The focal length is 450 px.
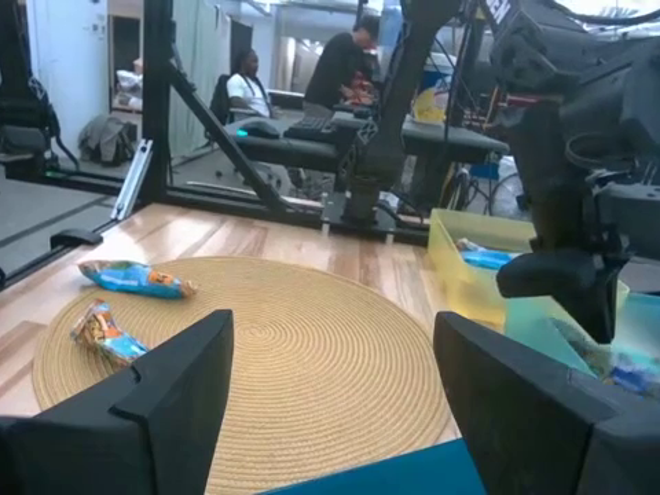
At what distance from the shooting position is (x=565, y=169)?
14.98 inches

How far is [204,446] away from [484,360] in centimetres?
5.5

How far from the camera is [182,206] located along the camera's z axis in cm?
76.3

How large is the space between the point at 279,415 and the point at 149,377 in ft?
0.953

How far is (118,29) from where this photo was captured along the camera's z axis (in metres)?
3.716

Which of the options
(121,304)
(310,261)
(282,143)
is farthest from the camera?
(282,143)

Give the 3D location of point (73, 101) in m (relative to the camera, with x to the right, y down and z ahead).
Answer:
(-2.068, -1.182, 3.424)

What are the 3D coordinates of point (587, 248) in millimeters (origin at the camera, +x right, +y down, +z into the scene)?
(214, 1, 389)

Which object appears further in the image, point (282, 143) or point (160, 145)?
point (282, 143)

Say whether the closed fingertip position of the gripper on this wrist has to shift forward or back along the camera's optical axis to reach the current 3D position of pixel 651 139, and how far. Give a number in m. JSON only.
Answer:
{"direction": "forward", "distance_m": 0.206}

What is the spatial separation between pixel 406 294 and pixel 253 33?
3.672 m

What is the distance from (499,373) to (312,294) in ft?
1.488

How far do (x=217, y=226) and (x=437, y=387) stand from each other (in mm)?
437

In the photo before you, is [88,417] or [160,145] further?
[160,145]

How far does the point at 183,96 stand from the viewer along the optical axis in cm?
69.1

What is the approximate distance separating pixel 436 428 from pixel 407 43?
48.6cm

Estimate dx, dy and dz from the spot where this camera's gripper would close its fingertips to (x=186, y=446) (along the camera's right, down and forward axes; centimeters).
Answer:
(-2.5, 1.3, -3.9)

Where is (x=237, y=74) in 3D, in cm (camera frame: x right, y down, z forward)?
(-70.4, -130.2, 332.3)

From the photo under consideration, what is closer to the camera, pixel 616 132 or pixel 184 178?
pixel 616 132

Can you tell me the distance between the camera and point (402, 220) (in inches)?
30.51

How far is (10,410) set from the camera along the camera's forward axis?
0.957ft

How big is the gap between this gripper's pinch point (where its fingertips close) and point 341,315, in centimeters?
39.0

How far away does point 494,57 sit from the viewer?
0.416 m

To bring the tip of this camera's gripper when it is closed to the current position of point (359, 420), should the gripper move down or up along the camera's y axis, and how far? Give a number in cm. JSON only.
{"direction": "down", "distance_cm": 11.5}

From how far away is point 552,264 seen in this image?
360 mm

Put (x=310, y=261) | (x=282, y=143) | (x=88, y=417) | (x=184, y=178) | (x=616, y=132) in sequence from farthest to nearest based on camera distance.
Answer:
(x=282, y=143) → (x=184, y=178) → (x=310, y=261) → (x=616, y=132) → (x=88, y=417)

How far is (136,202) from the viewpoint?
0.725 metres
